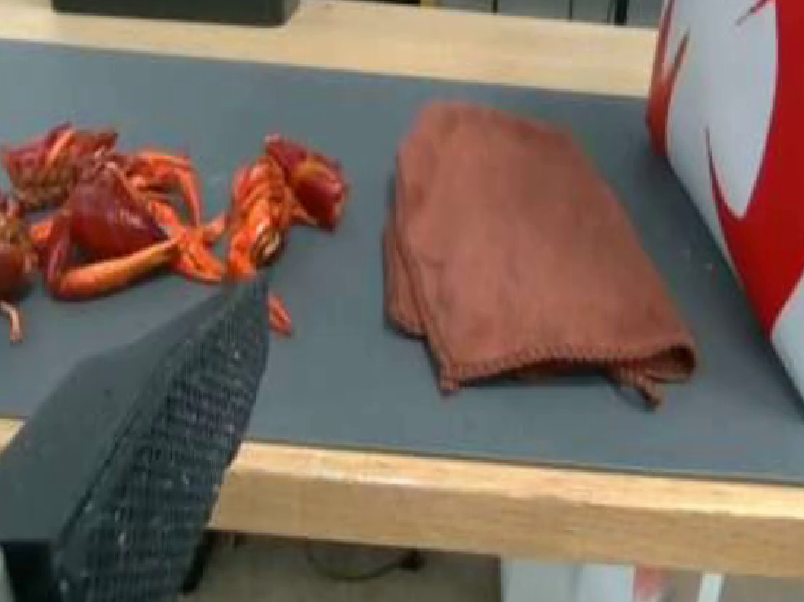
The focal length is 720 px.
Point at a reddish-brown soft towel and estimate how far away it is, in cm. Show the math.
Pixel: (518, 266)
Endpoints: (384, 243), (647, 257)
Apparent size = √((647 - 384)² + (257 - 243)²) = 263 px
True size ≈ 13.2 cm
Distance from the camera = focal length · true size / apparent size = 720 · 13.2 / 263 = 36.1 cm
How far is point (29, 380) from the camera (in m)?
0.272
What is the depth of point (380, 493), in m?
0.251
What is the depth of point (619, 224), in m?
0.378
